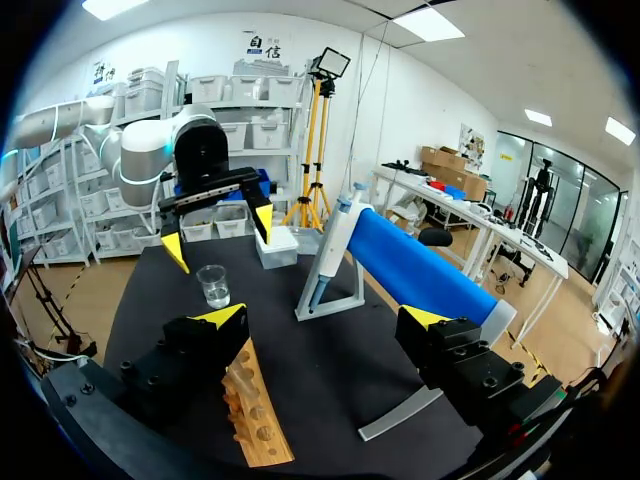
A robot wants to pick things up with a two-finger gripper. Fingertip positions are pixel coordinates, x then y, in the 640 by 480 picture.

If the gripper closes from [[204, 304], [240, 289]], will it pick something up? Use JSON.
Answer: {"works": false, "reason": "misses"}

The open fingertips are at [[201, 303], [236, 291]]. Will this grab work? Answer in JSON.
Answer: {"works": false, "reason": "slips"}

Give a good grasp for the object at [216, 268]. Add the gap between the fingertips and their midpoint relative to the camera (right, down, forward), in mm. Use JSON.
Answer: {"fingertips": [[196, 288], [232, 279]], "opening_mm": 88, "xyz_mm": [-244, 111, 412]}

